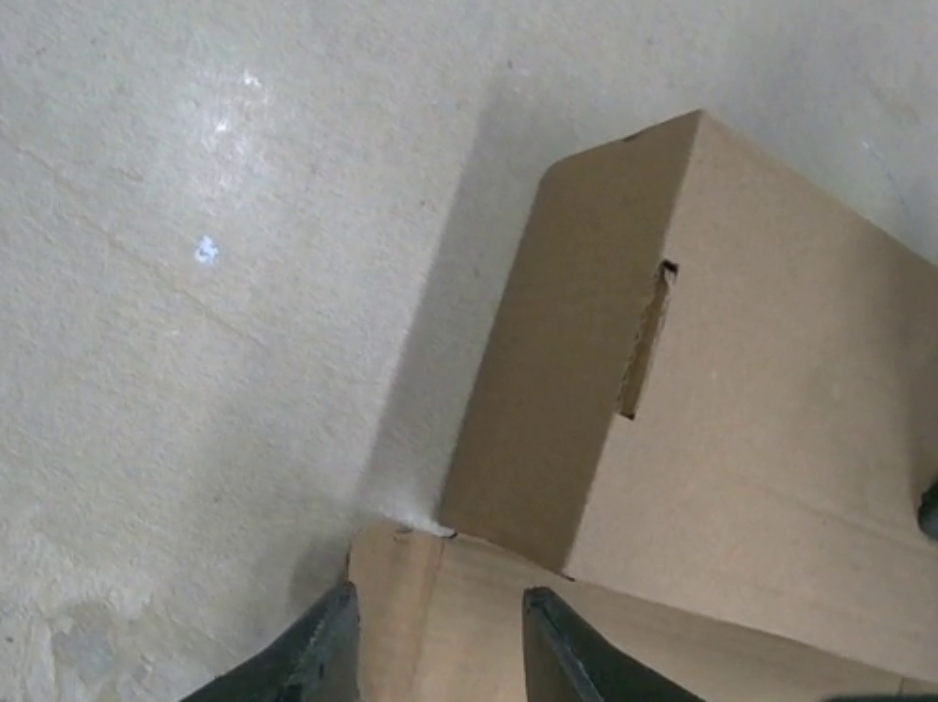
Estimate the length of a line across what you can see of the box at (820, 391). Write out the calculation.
Actual size ≈ 8.9 cm
Endpoints: (751, 629), (870, 225)
Apparent size = √((870 − 751)² + (629 − 225)²) = 421 px
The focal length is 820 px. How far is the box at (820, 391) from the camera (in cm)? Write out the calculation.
Distance from the camera = focal length × actual size ÷ apparent size = 820 × 8.9 ÷ 421 = 17.3 cm
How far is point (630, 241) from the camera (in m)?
0.16
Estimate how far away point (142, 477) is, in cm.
16.1
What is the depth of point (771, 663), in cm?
22.6
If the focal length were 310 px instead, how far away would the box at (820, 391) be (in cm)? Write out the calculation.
Distance from the camera = focal length × actual size ÷ apparent size = 310 × 8.9 ÷ 421 = 6.6 cm
